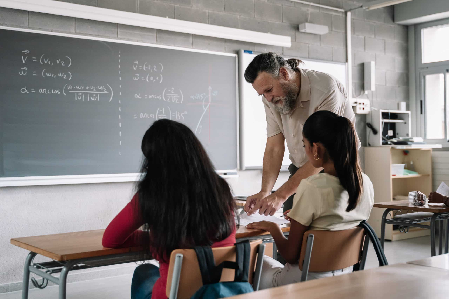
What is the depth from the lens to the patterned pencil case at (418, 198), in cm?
316.2
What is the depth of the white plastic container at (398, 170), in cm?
511.3
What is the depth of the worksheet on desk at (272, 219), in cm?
210.4
